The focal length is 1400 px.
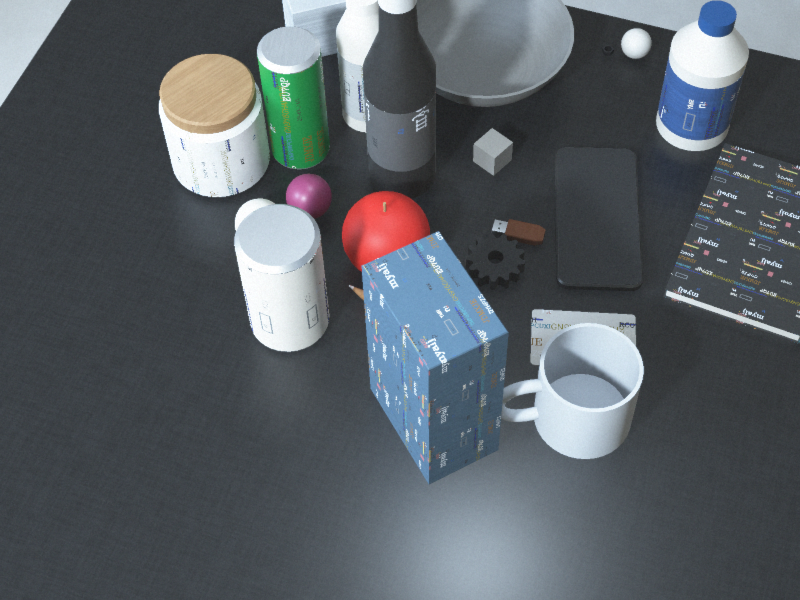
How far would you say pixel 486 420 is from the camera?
1049mm

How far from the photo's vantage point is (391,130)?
116.4 cm

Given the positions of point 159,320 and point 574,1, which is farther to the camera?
point 574,1

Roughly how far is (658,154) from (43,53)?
591mm

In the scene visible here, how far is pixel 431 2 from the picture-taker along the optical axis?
1326 millimetres

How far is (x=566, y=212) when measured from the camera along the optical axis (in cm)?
122.0

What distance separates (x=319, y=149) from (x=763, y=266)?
0.398 metres

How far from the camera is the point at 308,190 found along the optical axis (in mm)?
1201

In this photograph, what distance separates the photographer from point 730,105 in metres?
1.227

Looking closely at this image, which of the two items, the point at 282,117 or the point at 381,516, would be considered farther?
the point at 282,117

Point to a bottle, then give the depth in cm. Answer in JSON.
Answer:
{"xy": [702, 79], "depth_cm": 118.8}

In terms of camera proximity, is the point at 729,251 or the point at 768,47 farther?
the point at 768,47

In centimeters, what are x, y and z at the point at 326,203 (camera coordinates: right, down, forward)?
(-6.3, -8.3, 121.0)

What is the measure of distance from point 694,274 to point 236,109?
1.338 ft

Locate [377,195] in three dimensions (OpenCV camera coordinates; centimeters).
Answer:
(-1.9, -8.7, 116.5)

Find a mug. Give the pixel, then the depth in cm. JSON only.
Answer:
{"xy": [585, 381], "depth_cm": 113.2}

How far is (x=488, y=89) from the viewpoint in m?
1.305

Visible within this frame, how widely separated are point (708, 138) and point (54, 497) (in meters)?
0.641

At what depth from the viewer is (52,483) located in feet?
3.595
